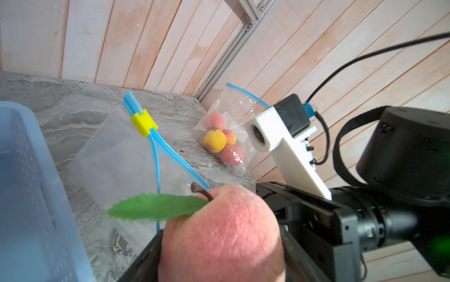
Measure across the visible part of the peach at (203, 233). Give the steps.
True size ~ 5.8 cm
Endpoints: (163, 233), (279, 233)
Size in the image = 279 - 163 = 116 px
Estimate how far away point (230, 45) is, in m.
0.60
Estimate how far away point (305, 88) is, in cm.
54.5
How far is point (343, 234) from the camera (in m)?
0.10
